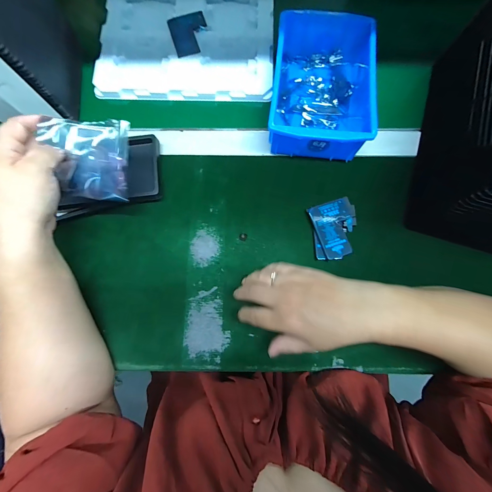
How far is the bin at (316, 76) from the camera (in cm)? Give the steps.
Endpoints: (324, 11), (324, 159)
Real size ~ 21.0 cm
Size in pixels = 159 - 11 = 148 px
Focal length ~ 240 px
Distance from the camera = focal length * real size / size in pixels = 240 * 21.0 / 148 = 34.1 cm
